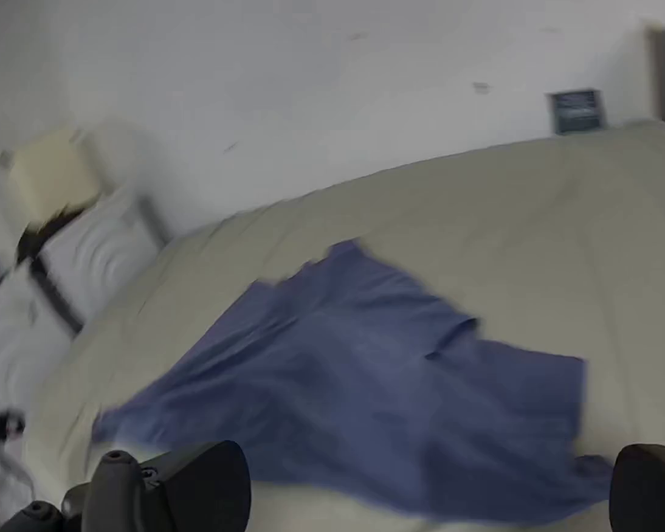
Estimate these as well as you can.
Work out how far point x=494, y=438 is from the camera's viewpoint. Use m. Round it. 0.24 metres from the camera.
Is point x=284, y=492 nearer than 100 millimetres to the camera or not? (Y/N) N.
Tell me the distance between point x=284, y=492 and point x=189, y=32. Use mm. Looks like 1532 millimetres.
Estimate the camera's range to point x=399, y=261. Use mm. Point x=399, y=261 sits about 553 millimetres away.
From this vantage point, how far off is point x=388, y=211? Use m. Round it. Roughly 0.76 metres from the viewpoint.
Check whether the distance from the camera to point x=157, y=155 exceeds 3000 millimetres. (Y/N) N.
